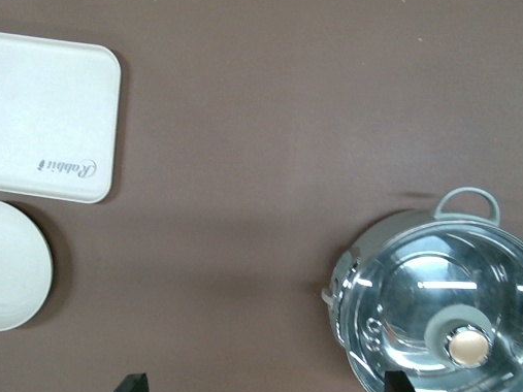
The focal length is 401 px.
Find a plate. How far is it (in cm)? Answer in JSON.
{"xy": [0, 278], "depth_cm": 60.4}
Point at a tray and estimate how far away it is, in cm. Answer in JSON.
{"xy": [34, 113], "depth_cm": 57.2}
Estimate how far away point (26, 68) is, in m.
0.565
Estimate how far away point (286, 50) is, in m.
0.544
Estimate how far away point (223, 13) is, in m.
0.543
